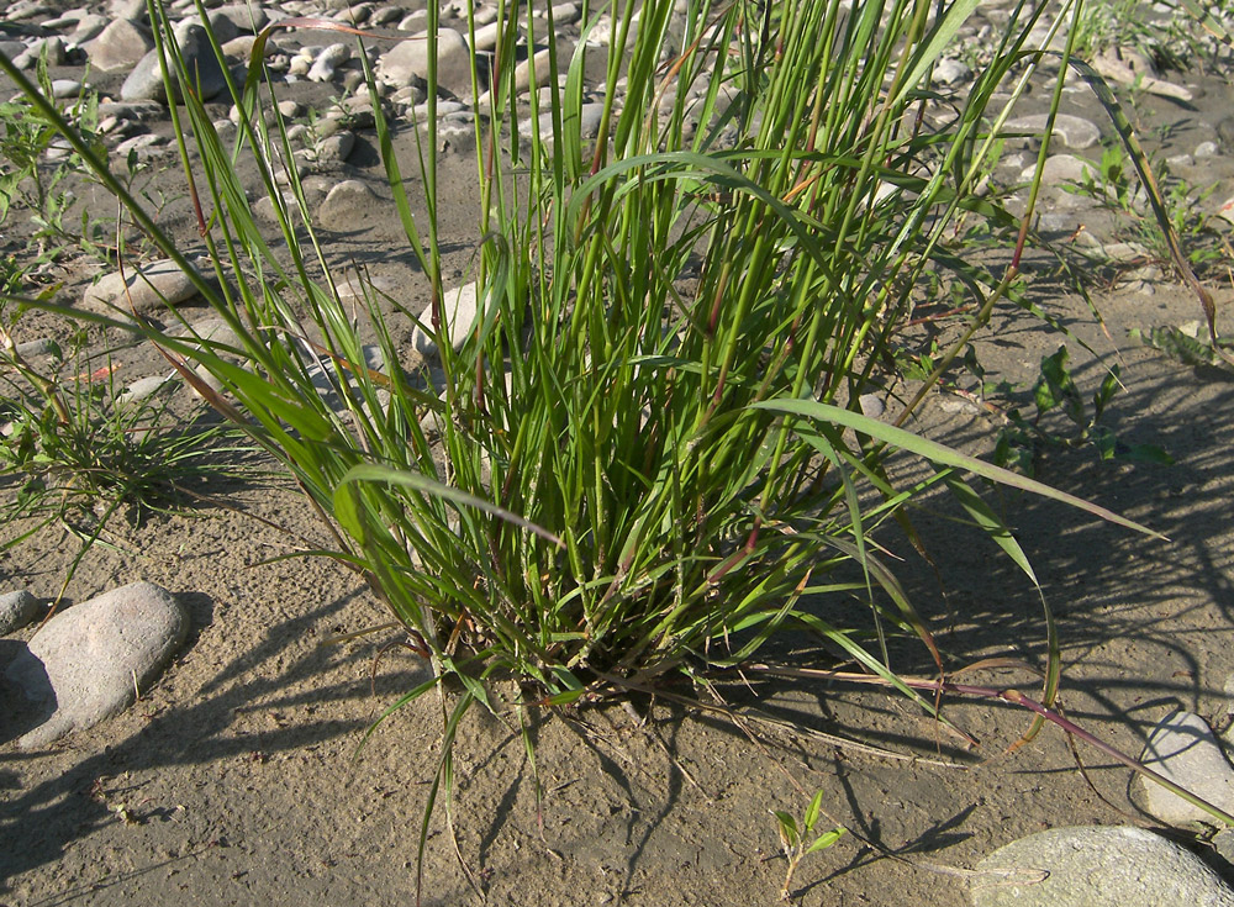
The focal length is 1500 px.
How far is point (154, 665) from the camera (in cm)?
91.8
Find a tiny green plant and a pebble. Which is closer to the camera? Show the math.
Tiny green plant: at (1077, 416), depth ~ 110.0 cm
Pebble: at (142, 288), depth ~ 127.6 cm
Compare the depths: 110.0 < 127.6
Answer: tiny green plant
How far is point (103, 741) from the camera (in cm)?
88.6
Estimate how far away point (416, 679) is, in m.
0.924
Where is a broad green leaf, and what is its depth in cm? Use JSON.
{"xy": [942, 454], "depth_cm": 70.6}
